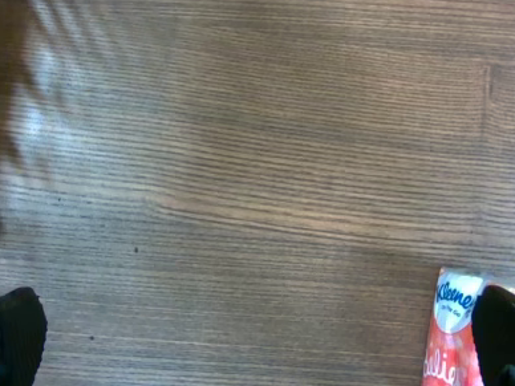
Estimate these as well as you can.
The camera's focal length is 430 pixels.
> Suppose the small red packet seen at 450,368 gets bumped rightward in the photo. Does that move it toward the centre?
no
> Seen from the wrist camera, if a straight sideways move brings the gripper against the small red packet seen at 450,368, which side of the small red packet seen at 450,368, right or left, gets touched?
left
